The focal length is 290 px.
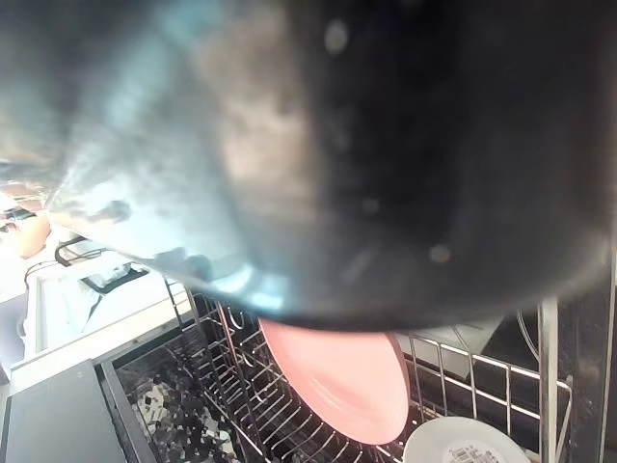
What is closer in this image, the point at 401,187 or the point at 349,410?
the point at 401,187

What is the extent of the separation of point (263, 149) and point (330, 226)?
0.027 meters

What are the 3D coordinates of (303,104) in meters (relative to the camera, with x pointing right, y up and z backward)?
(0.001, 0.031, -0.064)

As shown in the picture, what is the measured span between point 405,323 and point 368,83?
0.076m

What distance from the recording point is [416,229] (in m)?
0.080

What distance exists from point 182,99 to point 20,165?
74mm

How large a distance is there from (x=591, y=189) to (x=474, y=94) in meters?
0.037

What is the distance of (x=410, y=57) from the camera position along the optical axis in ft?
0.180

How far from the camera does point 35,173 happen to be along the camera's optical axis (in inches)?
3.86

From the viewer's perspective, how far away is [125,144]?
0.077 m

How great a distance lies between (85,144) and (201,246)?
0.043 m

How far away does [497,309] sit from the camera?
9.6cm

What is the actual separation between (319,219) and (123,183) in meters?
0.061

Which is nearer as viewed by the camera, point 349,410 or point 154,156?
point 154,156

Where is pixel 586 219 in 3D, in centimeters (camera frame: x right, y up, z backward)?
(6.9, 0.6, -7.0)

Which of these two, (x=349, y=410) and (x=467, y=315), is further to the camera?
(x=349, y=410)

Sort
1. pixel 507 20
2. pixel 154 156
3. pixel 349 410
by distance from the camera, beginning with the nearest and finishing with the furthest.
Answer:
pixel 507 20 < pixel 154 156 < pixel 349 410

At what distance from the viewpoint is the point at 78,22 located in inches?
3.00

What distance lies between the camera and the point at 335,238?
0.085m

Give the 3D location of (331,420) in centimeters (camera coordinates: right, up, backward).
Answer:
(3.8, -22.2, -36.6)

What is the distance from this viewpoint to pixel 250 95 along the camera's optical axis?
65 mm

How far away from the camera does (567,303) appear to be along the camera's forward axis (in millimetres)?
117

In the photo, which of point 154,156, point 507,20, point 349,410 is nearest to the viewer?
point 507,20
